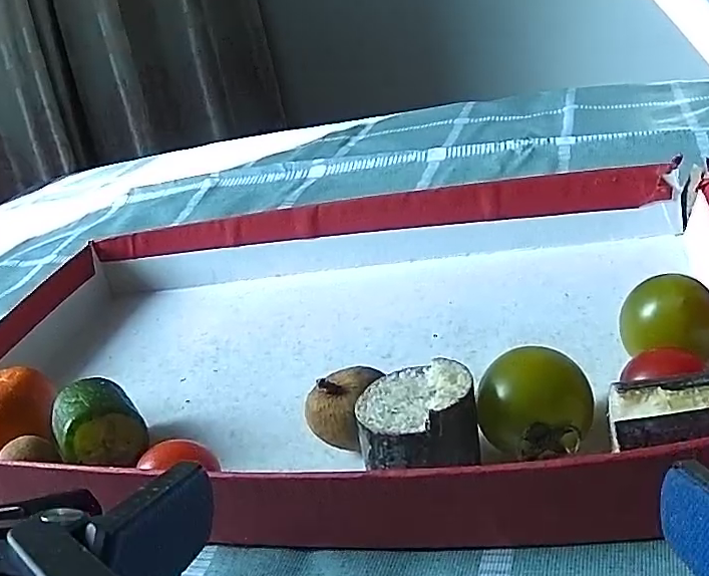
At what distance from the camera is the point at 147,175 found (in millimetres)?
684

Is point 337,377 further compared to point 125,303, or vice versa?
point 125,303

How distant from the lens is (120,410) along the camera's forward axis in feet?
0.82

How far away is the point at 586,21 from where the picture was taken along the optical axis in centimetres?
106.1

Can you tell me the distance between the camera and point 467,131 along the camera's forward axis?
567 millimetres

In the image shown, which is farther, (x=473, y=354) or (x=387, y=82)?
(x=387, y=82)

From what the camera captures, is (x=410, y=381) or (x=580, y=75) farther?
(x=580, y=75)

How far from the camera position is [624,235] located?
1.063ft

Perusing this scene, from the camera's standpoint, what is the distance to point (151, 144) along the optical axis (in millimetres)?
1136

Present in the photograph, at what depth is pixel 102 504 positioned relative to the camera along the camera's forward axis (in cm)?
21.2

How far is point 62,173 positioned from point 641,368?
98.0 centimetres

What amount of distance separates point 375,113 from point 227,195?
831 mm

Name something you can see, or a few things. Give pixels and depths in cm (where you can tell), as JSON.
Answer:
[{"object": "shallow red tray", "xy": [448, 509], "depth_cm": 17.9}, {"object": "eggplant slice", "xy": [680, 412], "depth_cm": 17.0}, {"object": "red cherry tomato", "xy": [180, 456]}, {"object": "dark cut stub", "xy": [416, 412], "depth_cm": 20.4}]

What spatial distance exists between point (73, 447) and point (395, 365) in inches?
4.82

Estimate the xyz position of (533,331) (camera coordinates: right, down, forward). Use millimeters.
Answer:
(68, 17, 280)

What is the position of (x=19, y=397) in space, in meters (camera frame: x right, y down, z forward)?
(-0.130, 0.042, 0.268)

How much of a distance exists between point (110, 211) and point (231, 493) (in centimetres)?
44.7

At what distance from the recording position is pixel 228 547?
0.698 ft
